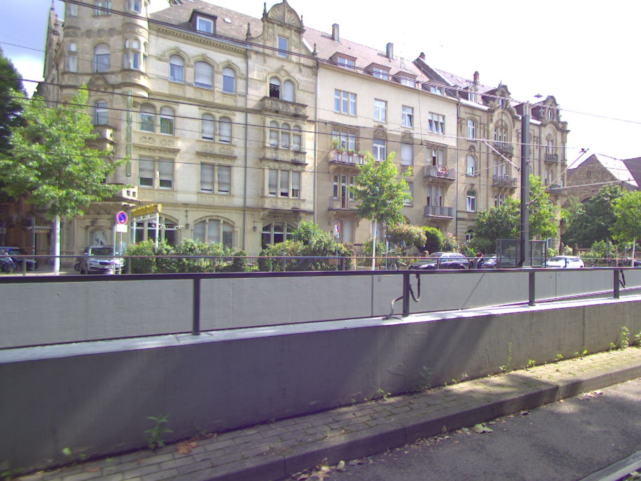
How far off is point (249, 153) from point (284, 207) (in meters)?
4.56

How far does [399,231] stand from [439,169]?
39.7ft

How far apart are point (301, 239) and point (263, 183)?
487cm

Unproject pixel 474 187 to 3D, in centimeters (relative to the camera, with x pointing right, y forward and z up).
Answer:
(1623, 4259, 535)

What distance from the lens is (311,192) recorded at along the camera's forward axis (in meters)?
33.5

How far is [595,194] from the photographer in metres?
62.9

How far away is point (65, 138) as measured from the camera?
18470 millimetres

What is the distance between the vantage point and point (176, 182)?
28688mm

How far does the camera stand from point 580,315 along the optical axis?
207 inches

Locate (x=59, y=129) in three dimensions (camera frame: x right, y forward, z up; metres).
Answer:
(-11.35, 18.62, 4.64)

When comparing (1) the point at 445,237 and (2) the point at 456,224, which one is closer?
(1) the point at 445,237

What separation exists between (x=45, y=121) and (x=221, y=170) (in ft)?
46.7

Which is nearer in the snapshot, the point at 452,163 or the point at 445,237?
the point at 445,237

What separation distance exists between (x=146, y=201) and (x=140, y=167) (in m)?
2.22

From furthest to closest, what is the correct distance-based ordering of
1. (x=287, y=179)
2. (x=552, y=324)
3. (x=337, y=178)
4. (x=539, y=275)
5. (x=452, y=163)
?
(x=452, y=163), (x=337, y=178), (x=287, y=179), (x=539, y=275), (x=552, y=324)

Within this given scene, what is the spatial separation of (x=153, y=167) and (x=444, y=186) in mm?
26427

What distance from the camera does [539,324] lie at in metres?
4.83

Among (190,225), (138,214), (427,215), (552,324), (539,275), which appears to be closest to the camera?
(552,324)

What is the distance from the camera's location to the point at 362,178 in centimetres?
2395

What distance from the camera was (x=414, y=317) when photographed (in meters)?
14.2

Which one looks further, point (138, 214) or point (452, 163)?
point (452, 163)

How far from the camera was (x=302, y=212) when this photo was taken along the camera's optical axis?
32.3 m

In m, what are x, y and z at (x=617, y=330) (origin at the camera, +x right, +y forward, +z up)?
(4.20, 5.61, -1.23)
